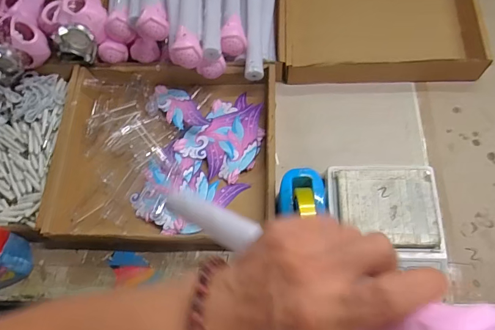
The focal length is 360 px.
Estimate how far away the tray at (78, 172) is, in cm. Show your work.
Edges: (50, 161), (274, 160)
Real size ≈ 41.0 cm
Size in pixels = √((274 - 50)² + (161 - 160)²) = 224 px
Distance = focal length · real size / size in pixels = 360 · 41.0 / 224 = 65.9 cm
